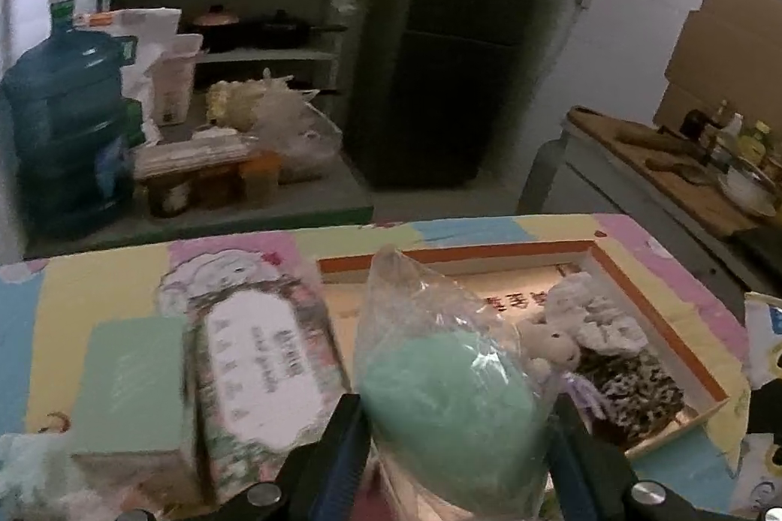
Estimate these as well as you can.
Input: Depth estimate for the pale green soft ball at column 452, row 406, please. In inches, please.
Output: 3.9 inches.
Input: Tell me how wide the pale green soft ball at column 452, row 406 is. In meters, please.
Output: 0.036 meters.
